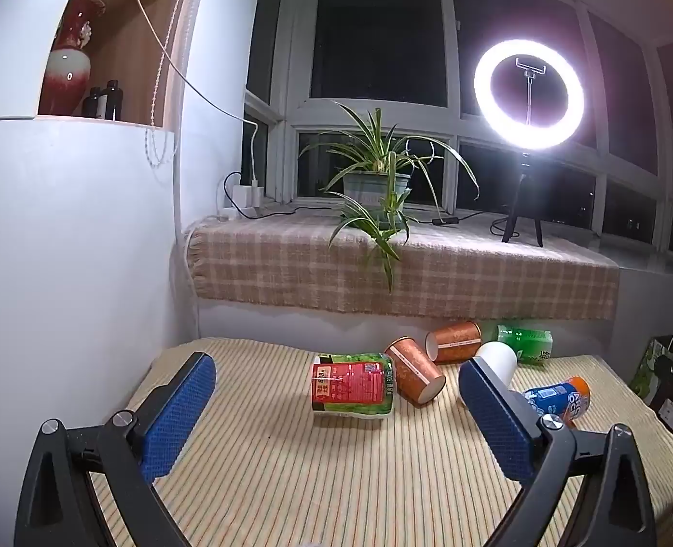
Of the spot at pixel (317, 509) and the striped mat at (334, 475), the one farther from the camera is the striped mat at (334, 475).
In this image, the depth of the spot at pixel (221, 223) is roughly 56.5 centimetres.
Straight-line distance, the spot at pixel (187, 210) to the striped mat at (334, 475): 50.7 centimetres.
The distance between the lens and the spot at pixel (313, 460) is 27.1 centimetres.
